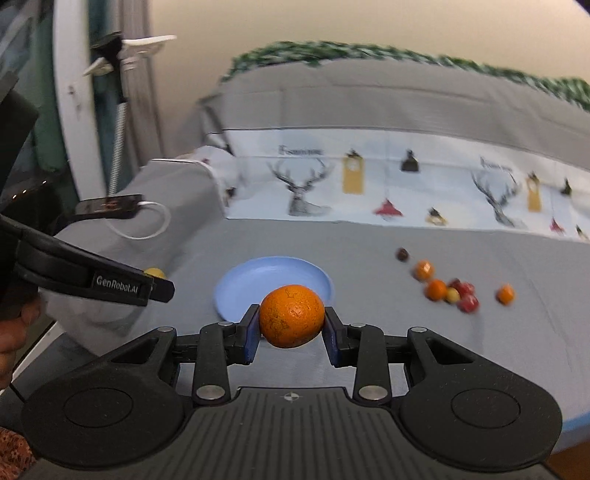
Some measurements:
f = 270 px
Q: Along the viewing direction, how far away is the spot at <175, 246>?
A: 54.2 centimetres
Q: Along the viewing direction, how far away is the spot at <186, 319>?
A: 43.3 centimetres
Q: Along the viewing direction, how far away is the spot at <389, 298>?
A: 45.2 centimetres
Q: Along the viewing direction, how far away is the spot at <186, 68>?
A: 91.2 centimetres
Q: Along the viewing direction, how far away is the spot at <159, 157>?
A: 107.2 centimetres
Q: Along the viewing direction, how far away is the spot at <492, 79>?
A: 56.4 centimetres
